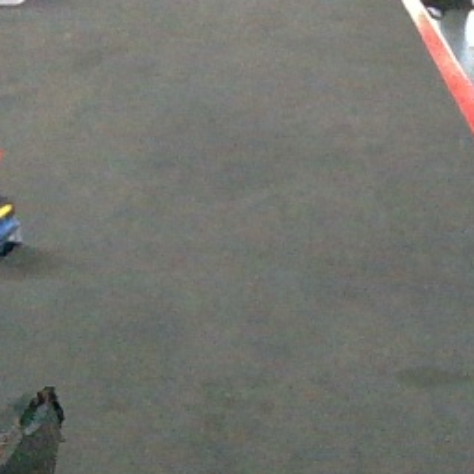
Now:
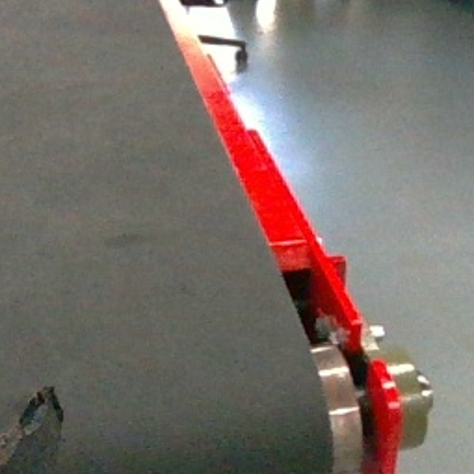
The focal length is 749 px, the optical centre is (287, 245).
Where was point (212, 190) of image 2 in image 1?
out of view
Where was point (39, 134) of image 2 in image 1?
[300, 192]
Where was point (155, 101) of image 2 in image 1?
[430, 159]
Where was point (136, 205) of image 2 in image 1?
[430, 316]
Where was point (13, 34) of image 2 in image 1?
[261, 55]
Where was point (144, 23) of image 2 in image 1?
[402, 52]
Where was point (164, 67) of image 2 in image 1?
[434, 114]
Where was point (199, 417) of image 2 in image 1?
out of view
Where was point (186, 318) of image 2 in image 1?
out of view
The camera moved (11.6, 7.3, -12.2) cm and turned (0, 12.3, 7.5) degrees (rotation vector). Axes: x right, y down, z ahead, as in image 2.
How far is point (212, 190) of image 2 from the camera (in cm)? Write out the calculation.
In image 1: out of view, so can't triangulate
Depth ≈ 63.4 cm
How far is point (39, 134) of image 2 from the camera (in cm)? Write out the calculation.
In image 1: (300, 192)
Lens distortion: small
With the camera's turn undone = (300, 192) rotated by (0, -12.3, -7.5) degrees = (130, 200)
Parallax in x = 130 − 39 = 91 px
Pixels from centre = 130 − 287 = -157 px
Depth = (focal length × move right − pixels from centre × move ahead) ÷ parallax = (749 × 11.6 − (-157) × (-12.2)) ÷ 91 = (8688.4 − 1915.4) ÷ 91 = 6773 ÷ 91 = 74.4 cm
